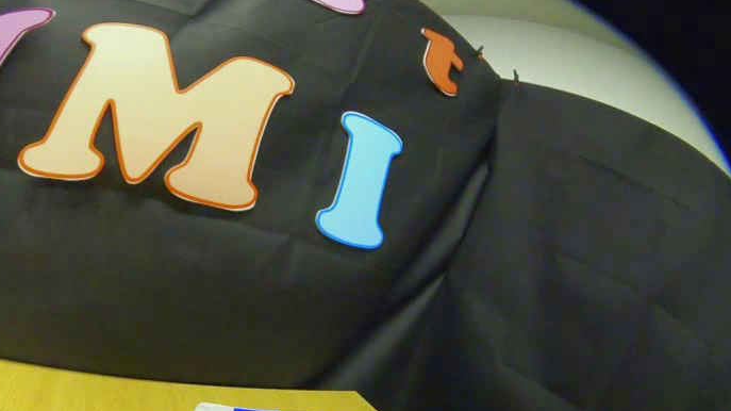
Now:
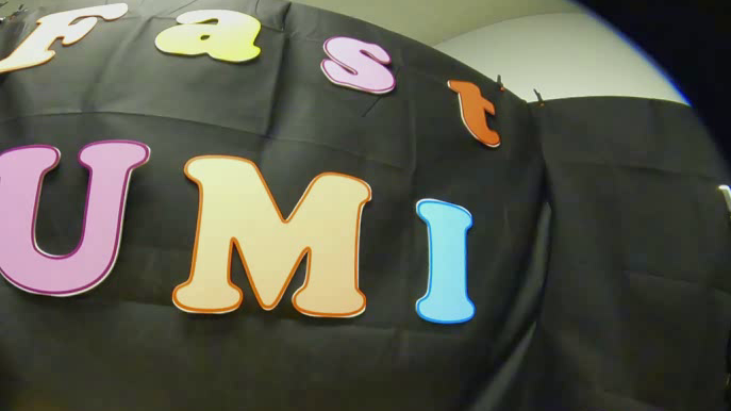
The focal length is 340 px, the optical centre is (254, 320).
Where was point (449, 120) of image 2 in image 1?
[409, 58]
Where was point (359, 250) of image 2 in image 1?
[261, 140]
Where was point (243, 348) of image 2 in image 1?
[95, 228]
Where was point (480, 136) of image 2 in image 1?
[437, 82]
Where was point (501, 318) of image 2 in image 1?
[409, 259]
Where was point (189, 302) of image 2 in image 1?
[37, 165]
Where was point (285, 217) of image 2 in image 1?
[181, 88]
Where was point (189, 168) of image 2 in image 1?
[90, 31]
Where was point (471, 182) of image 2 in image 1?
[412, 115]
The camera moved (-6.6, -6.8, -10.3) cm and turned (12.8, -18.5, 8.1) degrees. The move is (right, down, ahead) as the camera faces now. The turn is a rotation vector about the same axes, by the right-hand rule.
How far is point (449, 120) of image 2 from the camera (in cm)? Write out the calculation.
Match in image 1: (409, 58)
Lens distortion: too large to triangulate
Estimated depth ≈ 59.2 cm
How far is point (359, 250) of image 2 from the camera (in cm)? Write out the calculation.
Match in image 1: (261, 140)
Lens distortion: too large to triangulate
Estimated depth ≈ 58.8 cm
